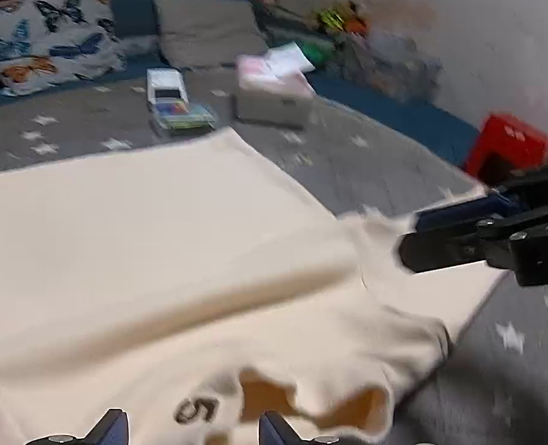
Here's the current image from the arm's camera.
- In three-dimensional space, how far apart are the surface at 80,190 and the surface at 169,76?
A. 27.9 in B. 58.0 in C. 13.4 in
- C
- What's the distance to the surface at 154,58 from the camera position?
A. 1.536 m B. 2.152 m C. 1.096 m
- B
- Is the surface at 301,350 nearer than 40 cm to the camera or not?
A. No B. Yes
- B
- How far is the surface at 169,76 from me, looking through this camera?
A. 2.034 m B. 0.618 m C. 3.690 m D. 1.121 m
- B
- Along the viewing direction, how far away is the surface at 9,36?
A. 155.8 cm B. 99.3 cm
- A
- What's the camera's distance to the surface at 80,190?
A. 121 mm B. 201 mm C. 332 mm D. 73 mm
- C
